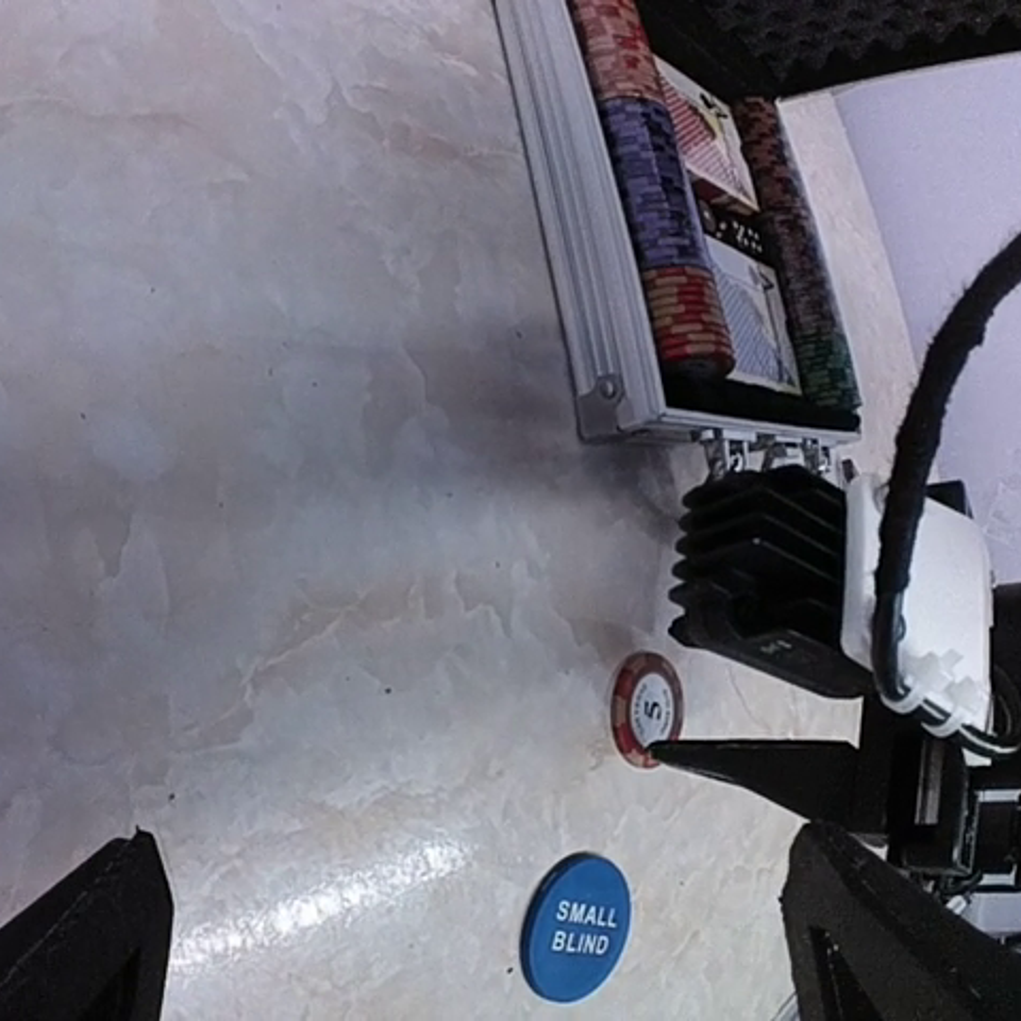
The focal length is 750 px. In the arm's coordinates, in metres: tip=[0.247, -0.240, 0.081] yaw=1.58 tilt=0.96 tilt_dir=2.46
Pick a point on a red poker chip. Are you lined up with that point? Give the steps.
Red poker chip: at (647, 692)
Where the gripper would land if lowered vertically: (238, 812)
Offset right in the image ≈ 0.146 m
Offset up in the image ≈ 0.023 m
Image right, in the arm's axes = (cos(yaw), sin(yaw)) = (cos(1.58), sin(1.58)) = (-0.009, 1.000)
Image up, in the arm's axes = (-sin(yaw), cos(yaw)) = (-1.000, -0.009)
Move = offset right × image right + offset up × image up = 0.146 × (-0.009, 1.000) + 0.023 × (-1.000, -0.009) = (-0.024, 0.146) m
Goal = tip + move = (0.247, -0.240) + (-0.024, 0.146) = (0.223, -0.094) m
Length of the move = √((-0.024)² + 0.146²) = 0.148 m
Lined up (within 0.02 m)? 0.148 ≥ 0.02, so no
